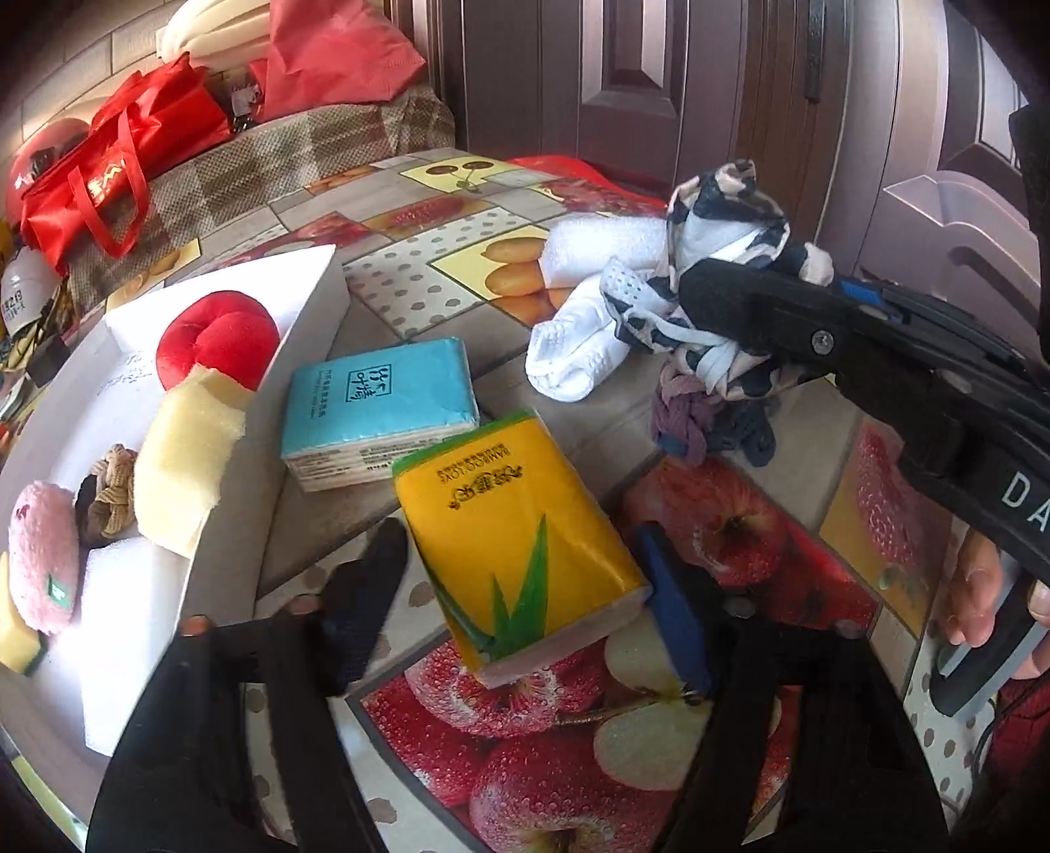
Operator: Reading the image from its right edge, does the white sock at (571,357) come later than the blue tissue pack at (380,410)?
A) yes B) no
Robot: B) no
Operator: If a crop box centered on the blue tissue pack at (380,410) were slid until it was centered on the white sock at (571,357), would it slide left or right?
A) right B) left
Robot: A) right
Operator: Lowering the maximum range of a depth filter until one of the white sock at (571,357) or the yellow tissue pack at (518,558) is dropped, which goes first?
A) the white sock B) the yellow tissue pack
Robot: A) the white sock
